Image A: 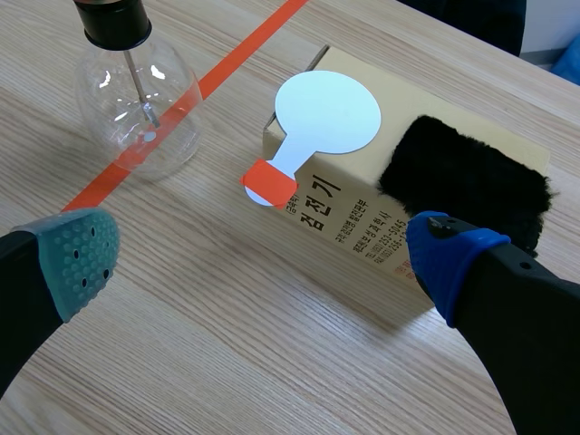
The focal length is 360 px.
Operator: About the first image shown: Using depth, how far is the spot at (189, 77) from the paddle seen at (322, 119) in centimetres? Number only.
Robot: 11.7
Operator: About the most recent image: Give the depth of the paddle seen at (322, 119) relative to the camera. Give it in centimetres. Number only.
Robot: 23.4
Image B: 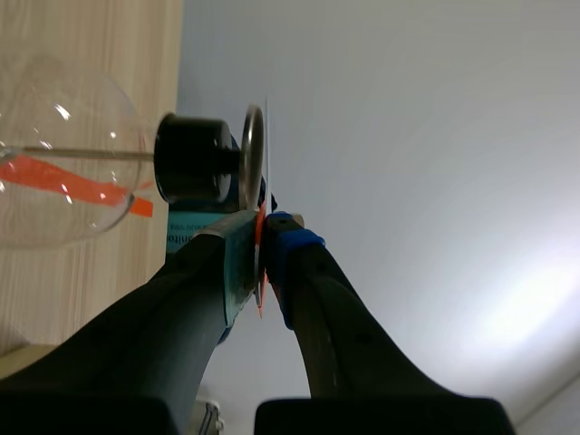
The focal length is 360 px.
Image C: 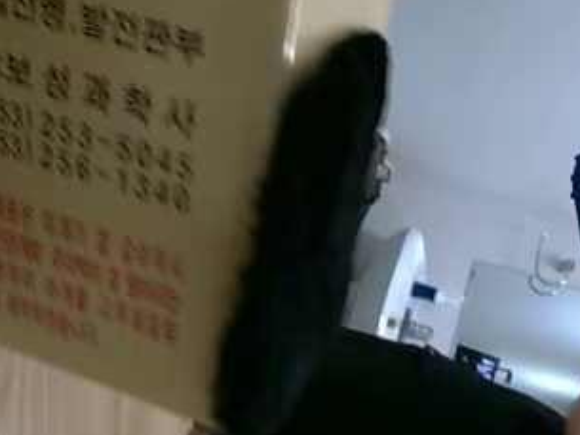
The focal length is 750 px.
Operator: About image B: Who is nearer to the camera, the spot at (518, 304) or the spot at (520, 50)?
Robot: spot at (520, 50)
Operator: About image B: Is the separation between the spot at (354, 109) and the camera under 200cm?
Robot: Yes
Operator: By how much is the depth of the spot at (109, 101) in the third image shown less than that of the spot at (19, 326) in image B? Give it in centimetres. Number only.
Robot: 6.6
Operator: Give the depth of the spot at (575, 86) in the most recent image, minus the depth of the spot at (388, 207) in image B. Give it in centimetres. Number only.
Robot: 55.2
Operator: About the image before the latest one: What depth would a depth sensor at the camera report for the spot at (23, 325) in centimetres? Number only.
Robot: 22.7
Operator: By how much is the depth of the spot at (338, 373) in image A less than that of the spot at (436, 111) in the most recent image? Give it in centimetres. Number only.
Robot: 182.4
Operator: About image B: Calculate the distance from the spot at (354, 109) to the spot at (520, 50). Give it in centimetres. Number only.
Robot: 42.5
